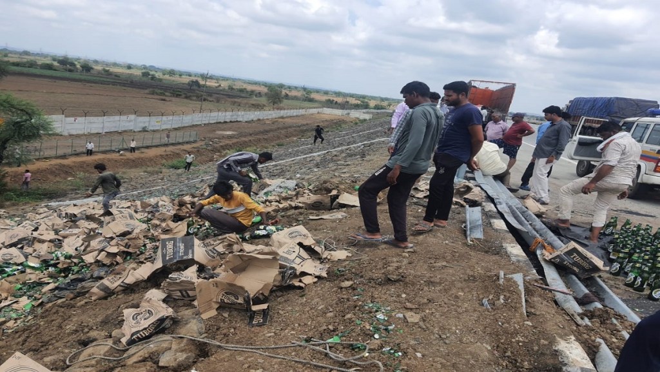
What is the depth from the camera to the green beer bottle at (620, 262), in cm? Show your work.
Opposite edges: (626, 249), (613, 275)
True size across the view ≈ 32.4 cm
Apparent size = √((626 - 613)² + (275 - 249)²) = 29 px
Focal length ≈ 400 px
Distance = focal length × true size / apparent size = 400 × 32.4 / 29 = 446.9 cm
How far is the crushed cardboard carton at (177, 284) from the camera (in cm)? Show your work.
Opposite edges: (162, 282), (197, 282)
True size across the view ≈ 28.5 cm
Apparent size = 197 - 162 = 35 px
Distance = focal length × true size / apparent size = 400 × 28.5 / 35 = 325.7 cm
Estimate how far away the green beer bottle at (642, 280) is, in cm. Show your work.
Opposite edges: (648, 267), (637, 291)
True size across the view ≈ 27.5 cm
Apparent size = √((648 - 637)² + (291 - 267)²) = 26 px
Distance = focal length × true size / apparent size = 400 × 27.5 / 26 = 423.1 cm
